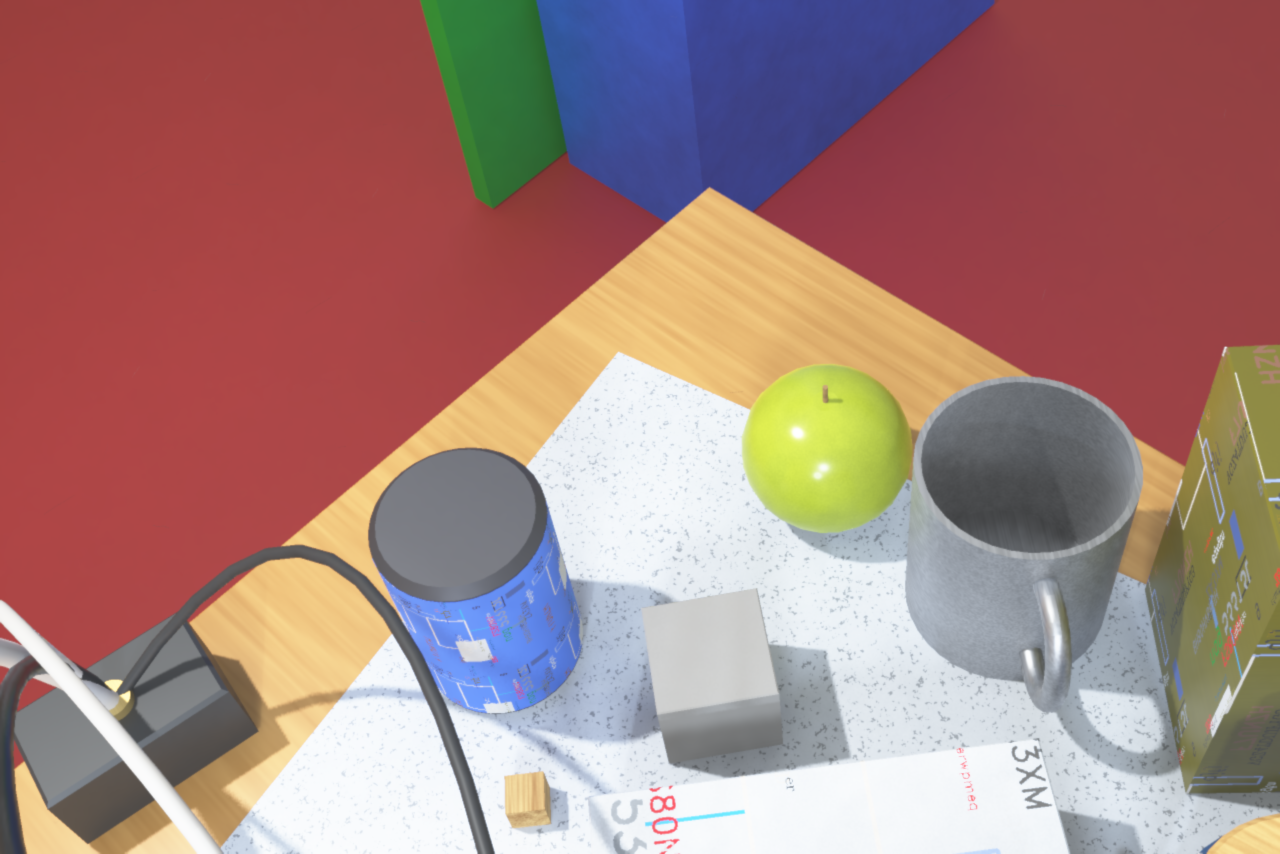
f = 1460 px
(1) Say which is more distant from the camera: the mug located at (x=1019, y=498) or the can located at (x=478, y=578).
Solution: mug
(2) Find the depth of the point at (x=704, y=814). Answer in centimeters. No need to be exact.
Solution: 55
(3) How far into the scene is the cube located at (x=712, y=676), counting from the camera in centimeters? No need to be exact.
Solution: 60
(4) is the camera less than 130 centimeters away from the block located at (x=527, y=799)
Solution: Yes
(5) Range to the point at (x=970, y=581) in centimeters? No need to be exact.
Solution: 58
(6) What is the distance between the camera and the point at (x=154, y=580) in centimeters? No need to be exact.
Solution: 157
(7) Work out how far the point at (x=873, y=750) is from the camera's viewpoint. Answer in centimeters. No need to be exact.
Solution: 63
